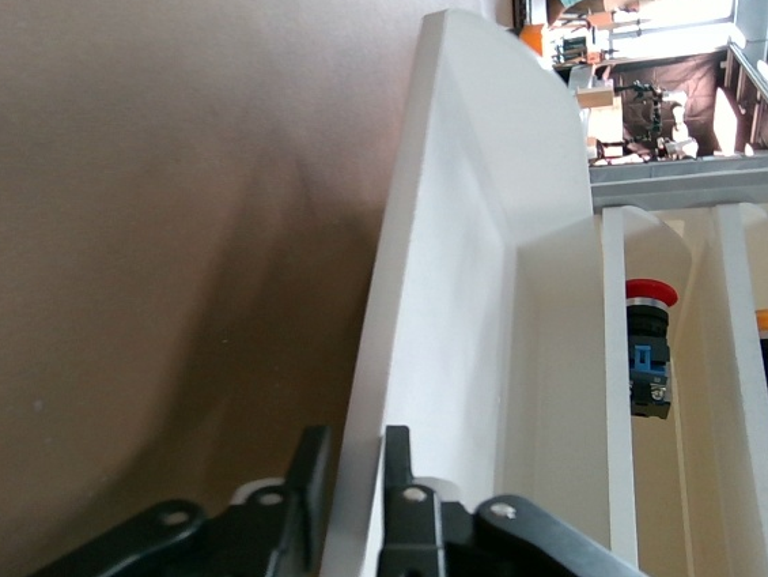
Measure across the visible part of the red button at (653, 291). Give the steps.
Physical size ~ 3.0 cm
Edges: (626, 286), (677, 296)
Size in pixels = sqrt((677 - 626)**2 + (296 - 286)**2) = 52 px
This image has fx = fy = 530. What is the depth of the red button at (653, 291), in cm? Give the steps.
Distance = focal length * physical size / size in pixels = 530 * 3.0 / 52 = 30.6 cm
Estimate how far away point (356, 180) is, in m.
0.34
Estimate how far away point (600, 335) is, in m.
0.32
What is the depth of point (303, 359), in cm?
28.0
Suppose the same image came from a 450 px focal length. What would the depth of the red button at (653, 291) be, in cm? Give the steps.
Distance = focal length * physical size / size in pixels = 450 * 3.0 / 52 = 26.0 cm
